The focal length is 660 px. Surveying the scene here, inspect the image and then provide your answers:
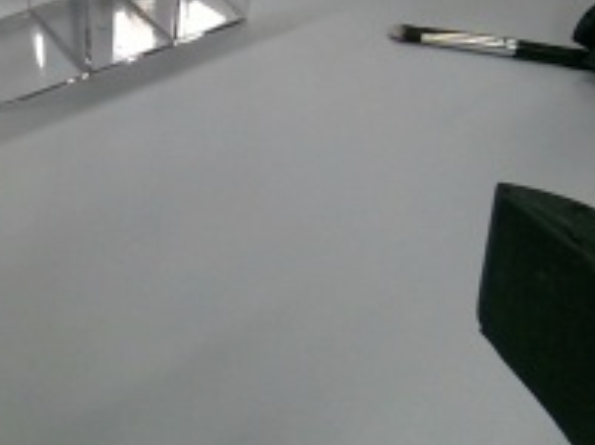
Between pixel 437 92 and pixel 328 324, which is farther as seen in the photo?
pixel 437 92

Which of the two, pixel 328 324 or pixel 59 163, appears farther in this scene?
pixel 59 163

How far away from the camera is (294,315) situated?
204 mm

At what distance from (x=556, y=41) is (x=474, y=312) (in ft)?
0.551

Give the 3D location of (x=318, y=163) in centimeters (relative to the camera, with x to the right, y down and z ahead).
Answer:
(0.7, -2.2, 24.9)

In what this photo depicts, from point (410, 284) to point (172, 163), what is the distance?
9.1 centimetres

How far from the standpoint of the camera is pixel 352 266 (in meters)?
0.220

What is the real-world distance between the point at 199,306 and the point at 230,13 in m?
0.148

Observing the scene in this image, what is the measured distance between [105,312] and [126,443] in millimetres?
40

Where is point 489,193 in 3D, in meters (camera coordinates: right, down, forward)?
(0.066, -0.011, 0.254)

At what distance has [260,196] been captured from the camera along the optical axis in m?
0.233

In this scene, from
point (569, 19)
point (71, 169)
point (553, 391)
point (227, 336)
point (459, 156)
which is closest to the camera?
point (553, 391)

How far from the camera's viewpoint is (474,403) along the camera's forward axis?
7.77 inches

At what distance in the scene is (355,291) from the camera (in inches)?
8.45

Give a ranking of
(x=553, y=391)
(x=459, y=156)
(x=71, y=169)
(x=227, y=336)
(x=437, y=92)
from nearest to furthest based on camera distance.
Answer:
(x=553, y=391) → (x=227, y=336) → (x=71, y=169) → (x=459, y=156) → (x=437, y=92)

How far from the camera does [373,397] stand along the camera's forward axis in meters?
0.192

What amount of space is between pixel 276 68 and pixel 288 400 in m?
0.149

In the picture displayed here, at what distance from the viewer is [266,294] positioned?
20.8 centimetres

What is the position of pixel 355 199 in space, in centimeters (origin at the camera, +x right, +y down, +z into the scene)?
(1.9, -0.8, 24.0)

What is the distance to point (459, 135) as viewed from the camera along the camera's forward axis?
10.70 inches

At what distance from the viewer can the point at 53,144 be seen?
23.2cm

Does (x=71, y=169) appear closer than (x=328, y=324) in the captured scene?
No

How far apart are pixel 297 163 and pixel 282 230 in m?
0.033
